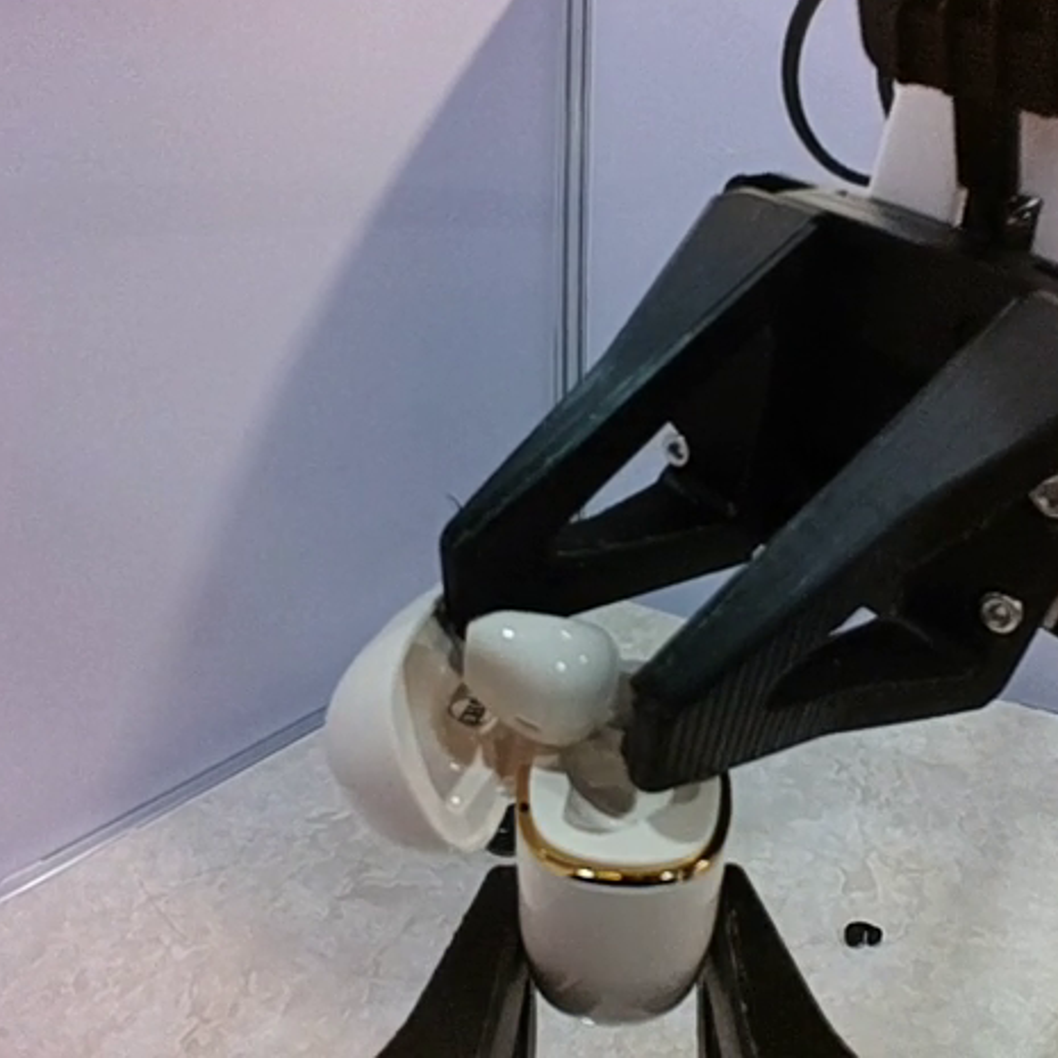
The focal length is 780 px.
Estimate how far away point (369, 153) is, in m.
0.683
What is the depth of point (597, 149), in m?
0.935
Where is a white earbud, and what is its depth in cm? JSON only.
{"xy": [540, 670], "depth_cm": 7.8}
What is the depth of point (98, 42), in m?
0.423
